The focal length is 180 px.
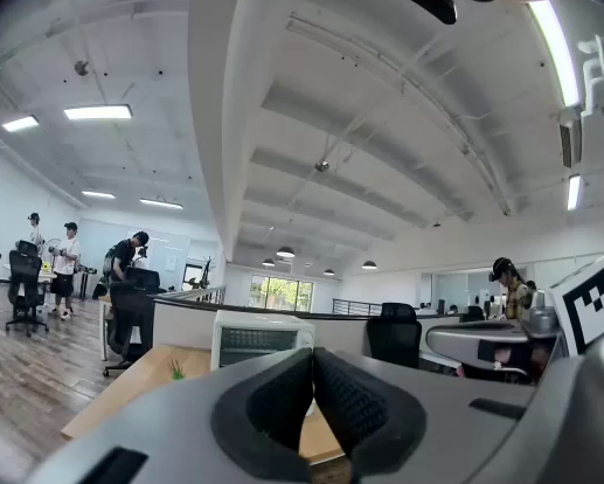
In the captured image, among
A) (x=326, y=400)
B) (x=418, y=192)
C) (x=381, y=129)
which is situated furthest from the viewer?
(x=418, y=192)

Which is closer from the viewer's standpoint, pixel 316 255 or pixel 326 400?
pixel 326 400

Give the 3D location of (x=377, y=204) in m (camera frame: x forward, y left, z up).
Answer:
(4.319, -1.942, 1.011)

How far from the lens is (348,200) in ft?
14.574

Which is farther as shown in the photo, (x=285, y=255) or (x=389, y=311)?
(x=285, y=255)

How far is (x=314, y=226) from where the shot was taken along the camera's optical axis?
5.793 metres

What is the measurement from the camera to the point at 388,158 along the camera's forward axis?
2841mm

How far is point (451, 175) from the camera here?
2.786m

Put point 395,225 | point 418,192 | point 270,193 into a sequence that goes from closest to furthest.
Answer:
point 418,192, point 270,193, point 395,225

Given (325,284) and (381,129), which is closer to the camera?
(381,129)

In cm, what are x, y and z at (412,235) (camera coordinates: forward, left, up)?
(534.6, -372.4, 28.6)

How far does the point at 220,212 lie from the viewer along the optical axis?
8.197ft

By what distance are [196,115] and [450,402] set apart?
4.798ft

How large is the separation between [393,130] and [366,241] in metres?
4.451

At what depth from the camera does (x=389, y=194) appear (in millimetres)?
4055

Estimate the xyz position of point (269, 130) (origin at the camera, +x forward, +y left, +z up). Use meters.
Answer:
(2.761, 0.557, 1.896)

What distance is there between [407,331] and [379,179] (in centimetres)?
328.6

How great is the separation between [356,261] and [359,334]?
5.146 m

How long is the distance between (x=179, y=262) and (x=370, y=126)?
18.418 feet

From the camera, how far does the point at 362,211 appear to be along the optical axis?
4.829 m

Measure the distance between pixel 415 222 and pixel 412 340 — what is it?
463.6 cm

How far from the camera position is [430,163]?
268.2cm

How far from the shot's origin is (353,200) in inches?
174.06
